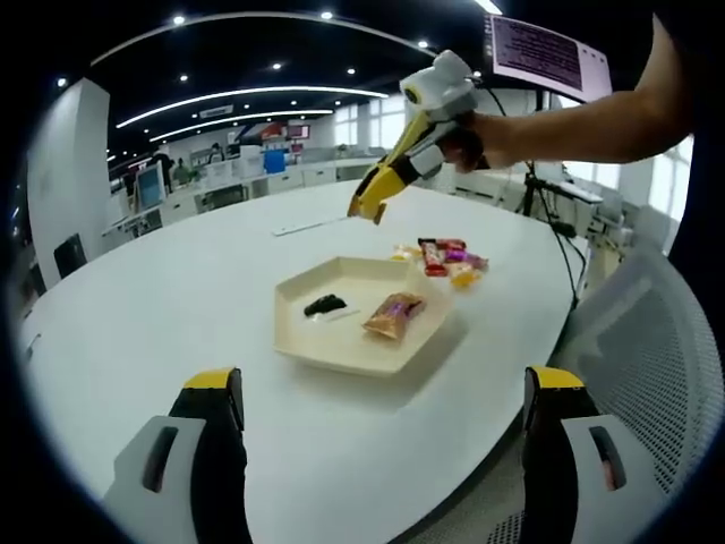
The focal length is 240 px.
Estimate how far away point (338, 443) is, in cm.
15.3
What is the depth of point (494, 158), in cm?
24.0
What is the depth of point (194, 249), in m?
0.49
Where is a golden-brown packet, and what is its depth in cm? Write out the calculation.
Location: (392, 314)
Endpoints: (381, 305), (407, 323)
Size in the image = √((407 − 381)² + (323 − 305)²) = 32 px
True size ≈ 3.7 cm
Depth = focal length × true size / size in the image = 240 × 3.7 / 32 = 27.8 cm
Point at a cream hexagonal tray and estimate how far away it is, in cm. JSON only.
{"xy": [341, 347], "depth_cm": 24.4}
